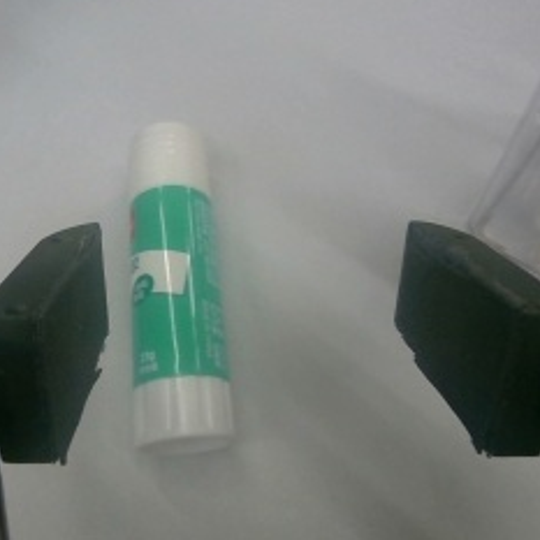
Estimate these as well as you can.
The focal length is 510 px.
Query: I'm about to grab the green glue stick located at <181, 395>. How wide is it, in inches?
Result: 1 inch
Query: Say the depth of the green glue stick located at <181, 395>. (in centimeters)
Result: Roughly 12 centimeters from the viewpoint.
